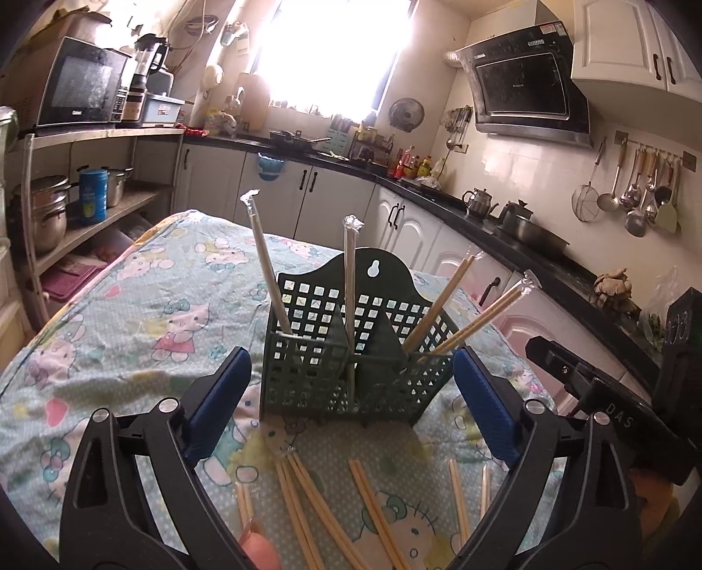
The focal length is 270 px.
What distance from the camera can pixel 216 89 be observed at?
4.905 feet

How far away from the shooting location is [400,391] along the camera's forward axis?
9.58 inches

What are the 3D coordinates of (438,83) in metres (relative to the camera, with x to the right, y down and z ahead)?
(0.770, -1.715, 1.810)

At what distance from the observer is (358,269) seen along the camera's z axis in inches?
9.96

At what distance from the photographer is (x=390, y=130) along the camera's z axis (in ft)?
6.42

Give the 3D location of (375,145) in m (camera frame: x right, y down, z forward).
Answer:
(0.194, -1.051, 1.938)

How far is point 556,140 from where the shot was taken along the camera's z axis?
89.1 centimetres

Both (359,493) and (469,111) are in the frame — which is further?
(469,111)

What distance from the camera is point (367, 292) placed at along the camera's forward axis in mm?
265

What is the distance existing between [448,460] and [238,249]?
0.50m

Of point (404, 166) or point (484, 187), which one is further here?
point (404, 166)

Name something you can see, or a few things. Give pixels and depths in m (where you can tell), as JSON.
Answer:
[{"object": "dark green plastic utensil basket", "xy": [351, 364], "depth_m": 0.215}, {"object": "table", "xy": [110, 316]}]

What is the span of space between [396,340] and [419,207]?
98.8 cm

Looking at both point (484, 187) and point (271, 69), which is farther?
point (271, 69)

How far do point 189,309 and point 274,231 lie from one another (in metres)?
1.40

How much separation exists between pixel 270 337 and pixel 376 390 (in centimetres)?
11.2

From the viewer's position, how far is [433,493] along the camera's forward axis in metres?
0.19

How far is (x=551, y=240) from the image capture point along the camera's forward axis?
81.0cm
